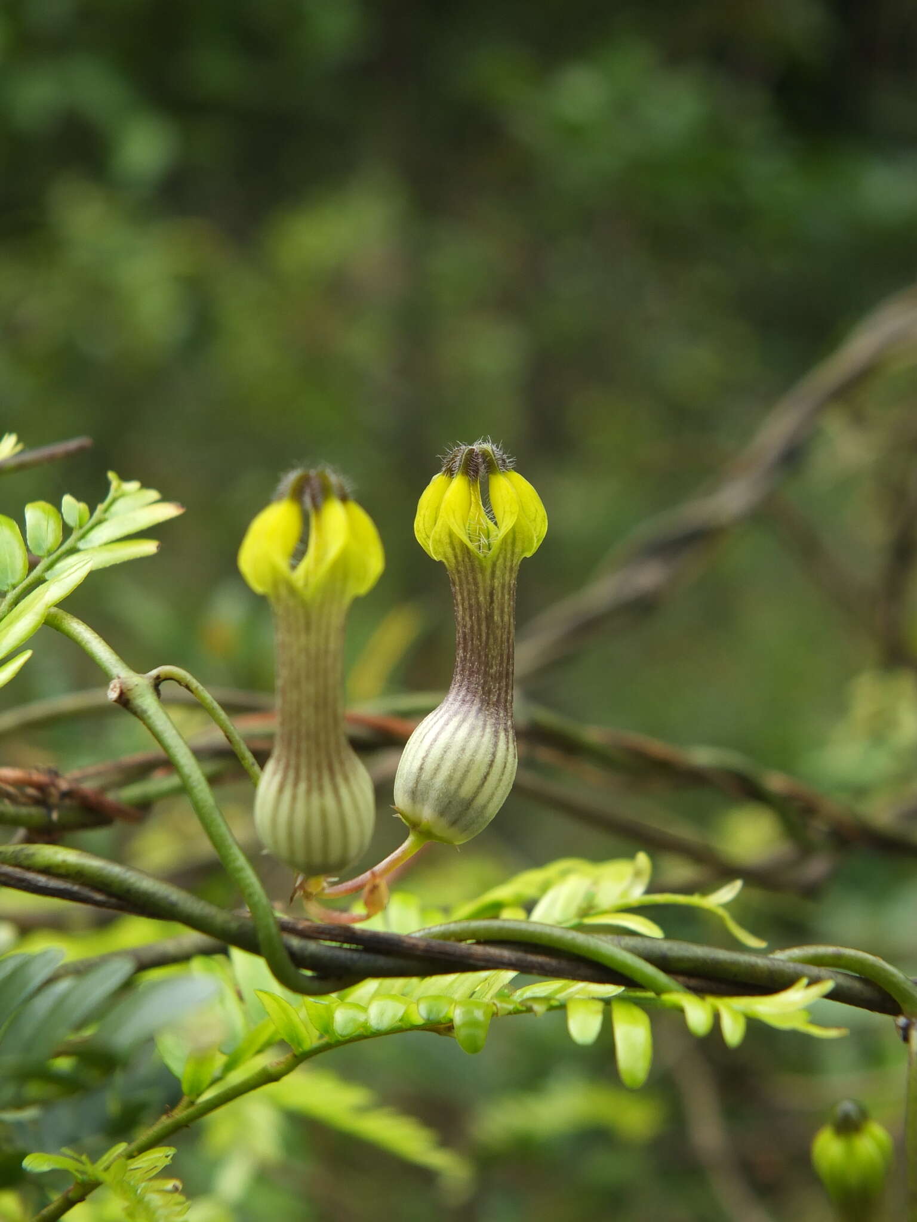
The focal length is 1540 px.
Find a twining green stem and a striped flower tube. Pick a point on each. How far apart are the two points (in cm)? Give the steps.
Twining green stem: at (192, 783), depth ≈ 11.9 cm
Striped flower tube: at (312, 671), depth ≈ 12.0 cm
Difference in the image plane ≈ 1.3 cm
Depth difference = 12.0 − 11.9 = 0.1 cm
Total distance = √(difference in the image plane² + depth difference²) = √(1.3² + 0.1²) = 1.3 cm
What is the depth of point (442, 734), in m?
0.125
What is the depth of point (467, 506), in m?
0.130
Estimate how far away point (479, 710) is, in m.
0.128
